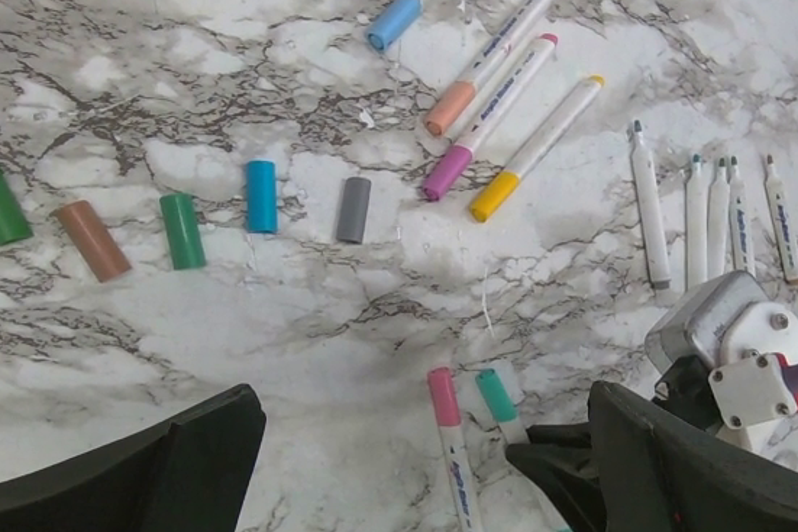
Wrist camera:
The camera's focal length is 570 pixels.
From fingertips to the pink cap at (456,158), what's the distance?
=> 17.7cm
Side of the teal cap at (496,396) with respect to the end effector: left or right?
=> right
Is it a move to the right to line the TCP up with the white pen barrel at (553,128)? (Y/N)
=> Y
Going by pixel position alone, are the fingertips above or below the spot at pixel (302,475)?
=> above
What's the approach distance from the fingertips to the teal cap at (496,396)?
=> 9.3cm
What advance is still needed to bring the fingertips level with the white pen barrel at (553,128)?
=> 21.2cm
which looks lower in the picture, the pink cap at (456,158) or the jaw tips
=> the jaw tips
